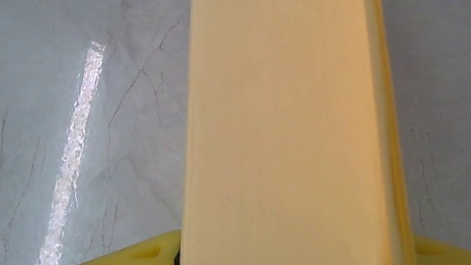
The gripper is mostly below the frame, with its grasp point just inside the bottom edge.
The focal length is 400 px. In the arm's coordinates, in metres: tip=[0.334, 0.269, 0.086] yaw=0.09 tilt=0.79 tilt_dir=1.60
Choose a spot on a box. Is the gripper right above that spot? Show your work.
Box: pixel (280, 113)
Going straight down, the gripper lands at: (286, 254)
Offset right in the image ≈ -0.003 m
Offset up in the image ≈ 0.027 m
Image right, in the arm's axes = (cos(yaw), sin(yaw)) = (cos(0.09), sin(0.09)) = (0.996, 0.090)
Image up, in the arm's axes = (-sin(yaw), cos(yaw)) = (-0.090, 0.996)
Move = offset right · image right + offset up · image up = -0.003 · (0.996, 0.090) + 0.027 · (-0.090, 0.996) = (-0.005, 0.027) m
Goal = tip + move = (0.334, 0.269) + (-0.005, 0.027) = (0.329, 0.296) m
Length of the move = √((-0.005)² + 0.027²) = 0.027 m
Lined up (within 0.02 m)? 0.027 ≥ 0.02, so no
